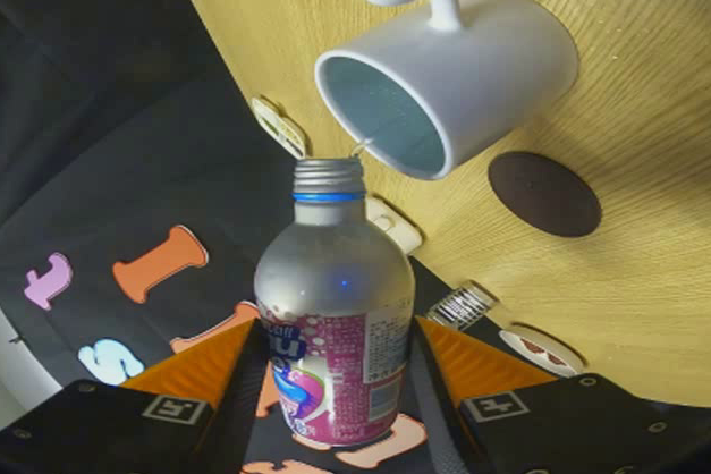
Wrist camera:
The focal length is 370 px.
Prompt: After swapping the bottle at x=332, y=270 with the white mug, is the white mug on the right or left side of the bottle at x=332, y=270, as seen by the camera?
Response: left

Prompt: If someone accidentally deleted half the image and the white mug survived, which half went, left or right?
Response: left

